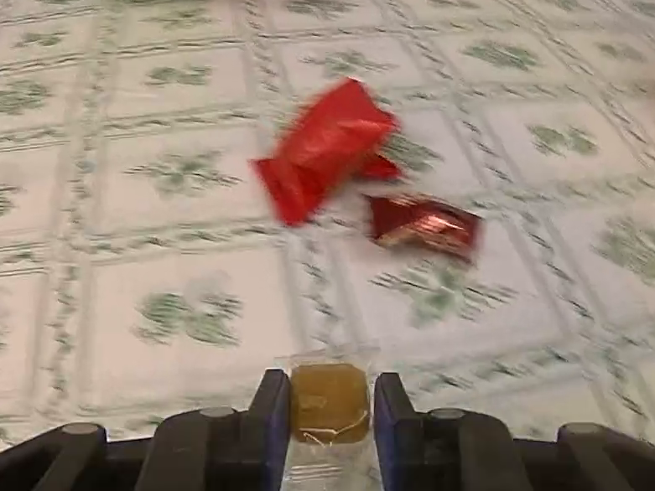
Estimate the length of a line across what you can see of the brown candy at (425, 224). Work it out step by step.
Actual size ~ 4.6 cm
Edge pixels: (371, 215), (478, 234)
Apparent size = sqrt((478 - 371)**2 + (234 - 215)**2) = 109 px
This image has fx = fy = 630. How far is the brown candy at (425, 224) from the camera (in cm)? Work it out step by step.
Depth = focal length * actual size / apparent size = 630 * 4.6 / 109 = 26.6 cm
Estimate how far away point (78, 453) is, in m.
0.084
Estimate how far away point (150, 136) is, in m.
0.308
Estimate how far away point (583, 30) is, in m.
0.426
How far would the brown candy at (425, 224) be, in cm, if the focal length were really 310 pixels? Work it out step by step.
Depth = focal length * actual size / apparent size = 310 * 4.6 / 109 = 13.1 cm
